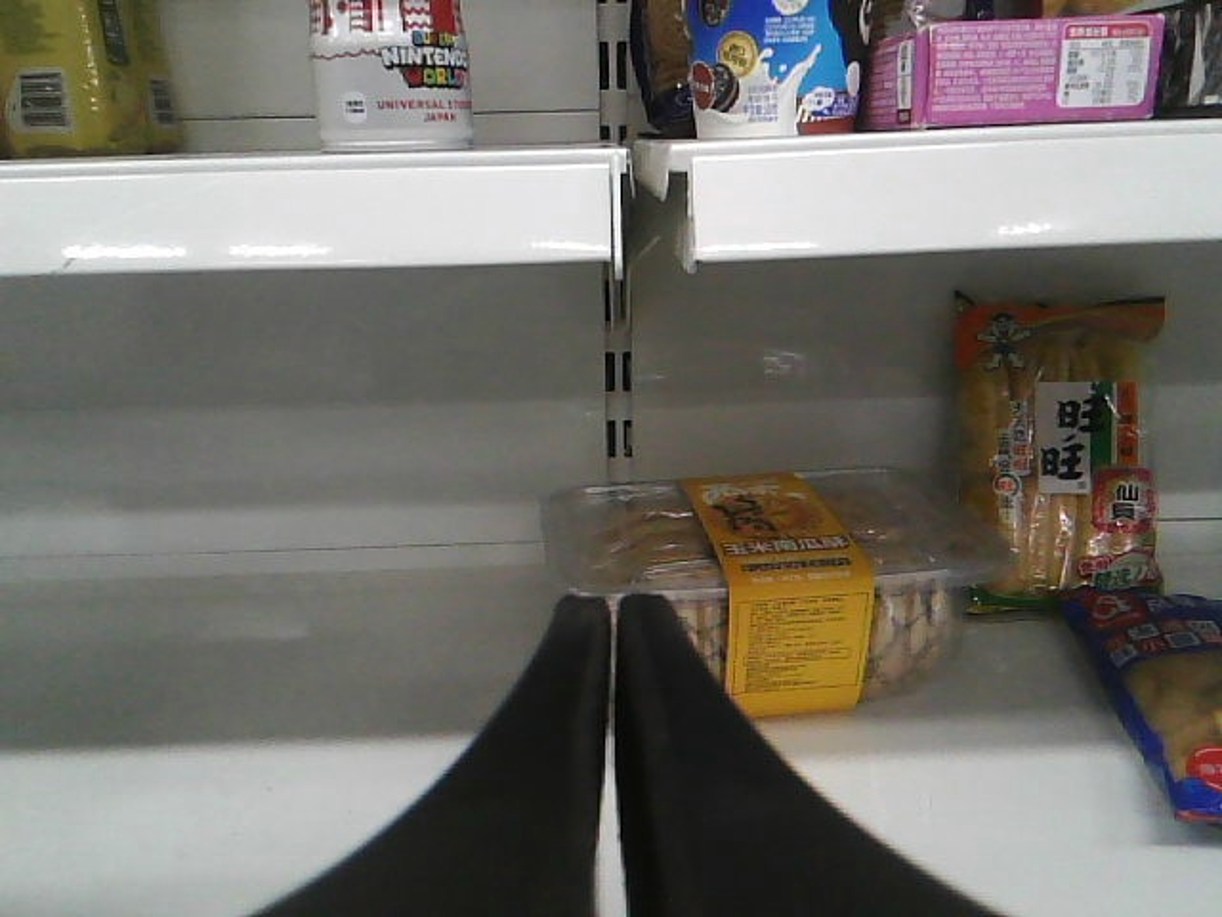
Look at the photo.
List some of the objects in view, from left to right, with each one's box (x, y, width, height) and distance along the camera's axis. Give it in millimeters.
1. yellow can: [0, 0, 147, 157], 463 mm
2. white can: [311, 0, 163, 151], 293 mm
3. clear plastic food container: [542, 468, 464, 229], 519 mm
4. blue snack bag: [685, 0, 186, 139], 358 mm
5. pink box: [859, 13, 306, 117], 325 mm
6. orange snack bag: [955, 300, 210, 308], 588 mm
7. blue snack package: [1062, 588, 160, 235], 486 mm

